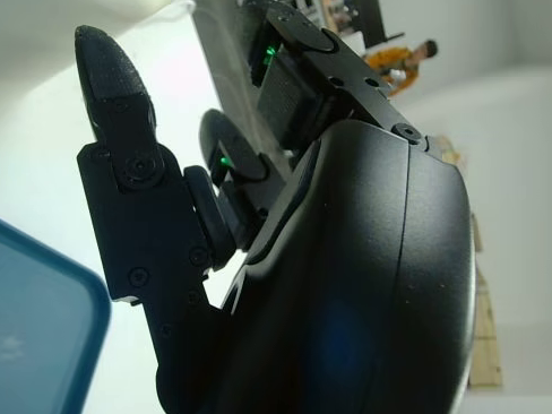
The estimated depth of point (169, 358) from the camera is 66 mm.
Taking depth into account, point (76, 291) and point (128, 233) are 237 mm apart.
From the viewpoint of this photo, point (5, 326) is 205 mm away.
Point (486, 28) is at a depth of 3577 mm.
